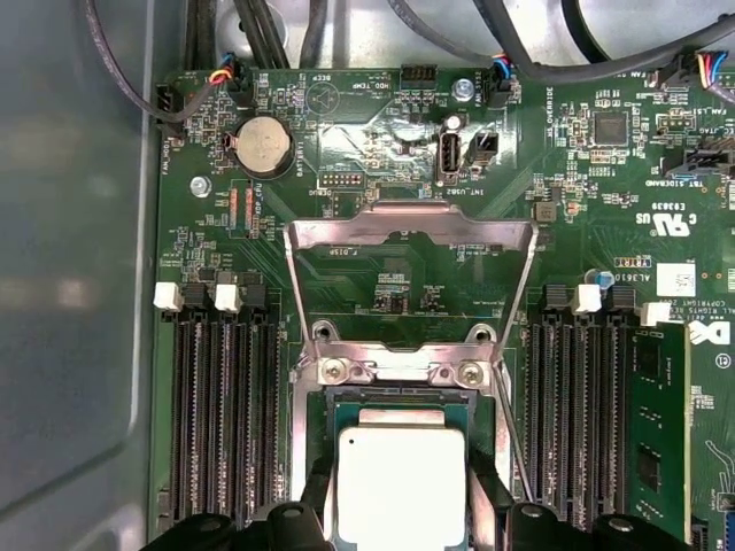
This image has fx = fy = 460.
viewer distance to the green board at [346, 150] (inches) ... 6.4
the spot at [687, 483] z distance from camera (inches) ... 4.8
distance from the green board at [346, 150] to the spot at [477, 84] (inches) ... 2.0
depth to the spot at [397, 330] (inches) ... 6.3
the spot at [528, 336] distance from viewpoint (inches) ... 6.2
the spot at [600, 75] z-depth (inches) ... 6.0
